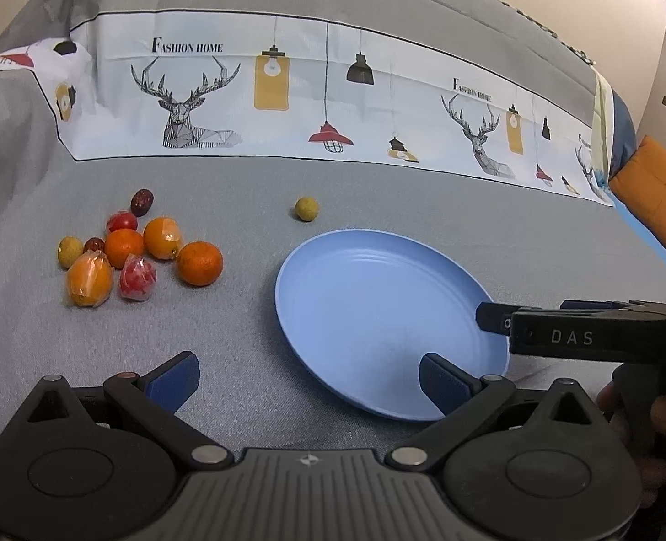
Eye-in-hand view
Question: depth check: the spot at pixel (388, 24) beyond the spot at pixel (176, 16)? Return a boolean.
Answer: True

Question: depth check: the spot at pixel (137, 34) beyond the spot at pixel (431, 164)? Return a boolean.
Answer: False

Question: depth check: the spot at pixel (316, 249) beyond the spot at pixel (529, 153)? Return a boolean.
Answer: False

Question: I need the actual distance from the spot at pixel (176, 16) to the spot at pixel (431, 164), not the on-screen one. Report lengths in metres. Leave out the unit.
Answer: 0.549

Question: Say the depth of the spot at pixel (323, 389). Report lengths in metres. Leave out the unit.
Answer: 0.221

Question: If you stretched a string from the spot at pixel (323, 389) straight to the spot at pixel (388, 24), how long would it be in metres? Leave out the unit.
Answer: 0.692

